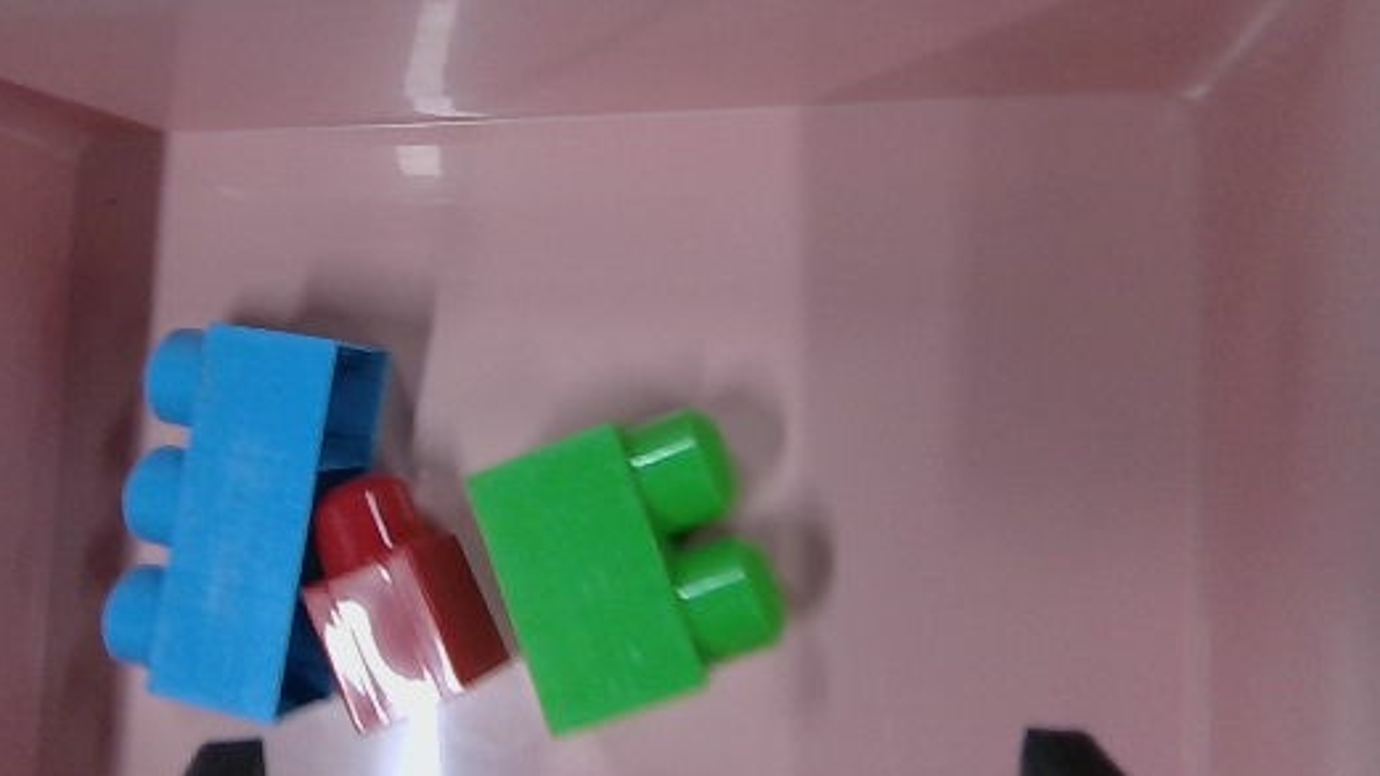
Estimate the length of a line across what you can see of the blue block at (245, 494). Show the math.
Real span ≈ 9.4 cm
Opposite edges: (206, 706), (275, 333)
Span in the image = √((275 - 206)² + (706 - 333)²) = 379 px
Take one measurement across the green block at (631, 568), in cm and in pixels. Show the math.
Real span ≈ 6.2 cm
Opposite edges: (583, 432), (676, 694)
Span in the image = √((676 - 583)² + (694 - 432)²) = 278 px
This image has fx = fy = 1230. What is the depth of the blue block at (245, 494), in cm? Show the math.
Distance = focal length × real span / span in the image = 1230 × 9.4 / 379 = 30.5 cm
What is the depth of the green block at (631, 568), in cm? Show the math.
Distance = focal length × real span / span in the image = 1230 × 6.2 / 278 = 27.4 cm
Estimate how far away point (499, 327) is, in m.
0.327
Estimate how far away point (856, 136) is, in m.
0.304
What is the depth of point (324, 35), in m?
0.275
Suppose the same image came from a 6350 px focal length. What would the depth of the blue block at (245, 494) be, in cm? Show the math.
Distance = focal length × real span / span in the image = 6350 × 9.4 / 379 = 157.5 cm
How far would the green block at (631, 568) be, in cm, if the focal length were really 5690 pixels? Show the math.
Distance = focal length × real span / span in the image = 5690 × 6.2 / 278 = 126.9 cm
